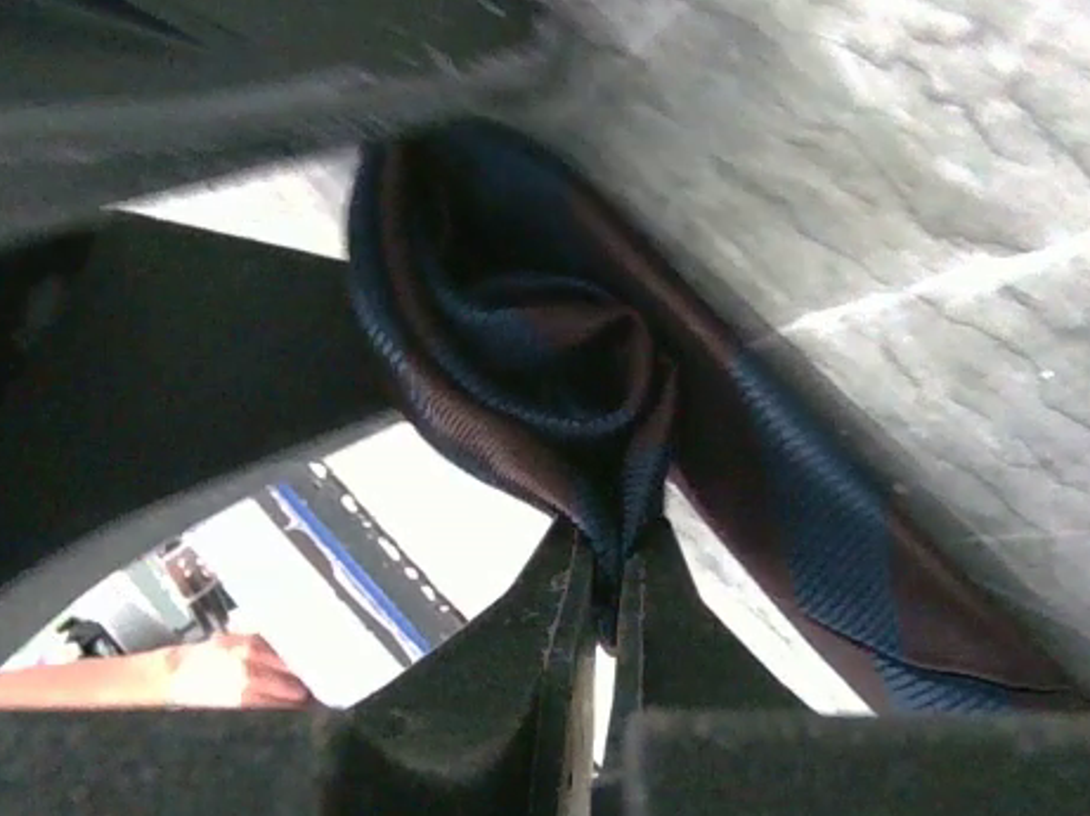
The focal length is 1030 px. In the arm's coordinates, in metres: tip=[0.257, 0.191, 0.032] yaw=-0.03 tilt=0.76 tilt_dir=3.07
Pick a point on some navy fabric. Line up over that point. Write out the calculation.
Navy fabric: pixel (578, 379)
Going straight down, the gripper lands at: (677, 481)
Error right in the image ≈ -0.011 m
Error up in the image ≈ 0.022 m
Image right, in the arm's axes = (cos(yaw), sin(yaw)) = (cos(-0.03), sin(-0.03)) = (1.000, -0.030)
Image up, in the arm's axes = (-sin(yaw), cos(yaw)) = (0.030, 1.000)
Move = error right * image right + error up * image up = -0.011 * (1.000, -0.030) + 0.022 * (0.030, 1.000) = (-0.010, 0.022) m
Target = tip + move = (0.257, 0.191) + (-0.010, 0.022) = (0.247, 0.213) m
Distance to move = sqrt((-0.010)^2 + 0.022^2) = 0.024 m
Already lined up (within 0.02 m)? 0.024 >= 0.02, so no
